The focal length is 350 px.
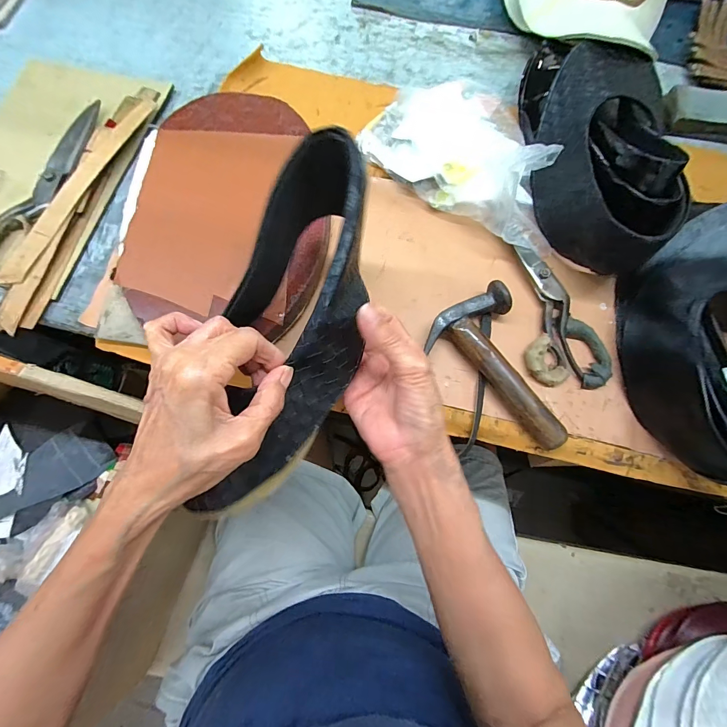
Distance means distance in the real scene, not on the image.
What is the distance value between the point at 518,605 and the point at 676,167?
0.355 metres

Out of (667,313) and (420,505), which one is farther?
(667,313)

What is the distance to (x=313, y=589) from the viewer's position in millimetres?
414

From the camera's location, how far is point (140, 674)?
43.9 cm

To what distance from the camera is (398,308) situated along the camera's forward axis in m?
0.354

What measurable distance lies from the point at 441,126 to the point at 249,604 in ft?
1.863

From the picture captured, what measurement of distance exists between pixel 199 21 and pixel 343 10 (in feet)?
0.636

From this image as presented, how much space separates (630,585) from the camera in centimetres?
50.8

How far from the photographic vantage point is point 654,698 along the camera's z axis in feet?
1.268

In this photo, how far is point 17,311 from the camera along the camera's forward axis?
0.346 metres

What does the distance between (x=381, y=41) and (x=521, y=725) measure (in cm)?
69.7

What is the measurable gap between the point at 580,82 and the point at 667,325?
25.8 centimetres

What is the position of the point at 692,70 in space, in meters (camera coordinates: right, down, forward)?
(0.407, -0.363, 0.437)

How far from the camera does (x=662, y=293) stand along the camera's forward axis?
1.057 feet

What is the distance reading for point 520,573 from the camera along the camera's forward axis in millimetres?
449

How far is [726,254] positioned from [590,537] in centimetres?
101.1

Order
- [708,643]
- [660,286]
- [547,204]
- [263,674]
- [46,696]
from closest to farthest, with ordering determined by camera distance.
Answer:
[46,696] → [263,674] → [660,286] → [547,204] → [708,643]

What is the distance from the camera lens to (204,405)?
0.184m

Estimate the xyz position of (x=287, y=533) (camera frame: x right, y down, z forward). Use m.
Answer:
(-0.091, 0.205, 0.426)

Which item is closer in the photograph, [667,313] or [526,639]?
[526,639]

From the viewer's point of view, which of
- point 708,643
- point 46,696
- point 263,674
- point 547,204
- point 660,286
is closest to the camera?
point 46,696

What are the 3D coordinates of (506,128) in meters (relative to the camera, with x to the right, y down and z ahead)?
(0.158, -0.259, 0.389)

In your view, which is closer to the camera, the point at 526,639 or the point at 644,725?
the point at 526,639
